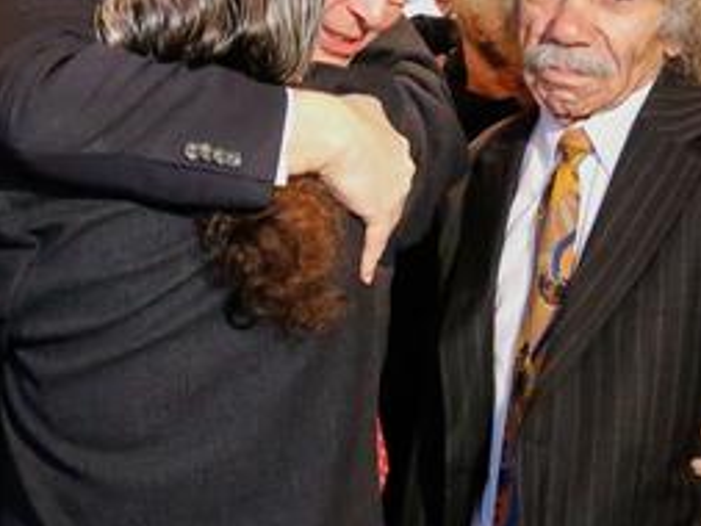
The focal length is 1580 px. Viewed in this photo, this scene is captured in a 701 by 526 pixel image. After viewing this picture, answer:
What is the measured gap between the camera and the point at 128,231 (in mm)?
1522

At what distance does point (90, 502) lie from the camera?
155 centimetres

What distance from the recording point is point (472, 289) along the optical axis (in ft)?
7.10

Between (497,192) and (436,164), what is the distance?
282mm

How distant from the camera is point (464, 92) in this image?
3028mm

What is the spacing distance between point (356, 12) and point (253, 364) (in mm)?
568

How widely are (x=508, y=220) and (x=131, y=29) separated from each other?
805mm

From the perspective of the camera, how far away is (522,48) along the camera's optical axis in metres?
2.27

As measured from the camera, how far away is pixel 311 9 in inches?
60.9

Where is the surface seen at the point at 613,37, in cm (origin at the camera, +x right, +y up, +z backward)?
(36, 31, -215)

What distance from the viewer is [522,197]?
2222 mm

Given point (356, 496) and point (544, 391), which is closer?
point (356, 496)

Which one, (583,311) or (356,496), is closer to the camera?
(356,496)

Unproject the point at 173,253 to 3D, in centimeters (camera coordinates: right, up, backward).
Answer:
(-17, 1, -152)

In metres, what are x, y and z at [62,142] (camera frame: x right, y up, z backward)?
(-0.27, 0.11, -1.51)

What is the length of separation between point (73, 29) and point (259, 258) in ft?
1.35

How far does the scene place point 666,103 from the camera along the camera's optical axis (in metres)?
2.13

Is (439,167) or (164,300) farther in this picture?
(439,167)

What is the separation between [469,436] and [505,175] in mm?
387

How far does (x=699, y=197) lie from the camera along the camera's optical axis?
2.04 metres

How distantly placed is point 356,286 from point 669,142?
2.22ft
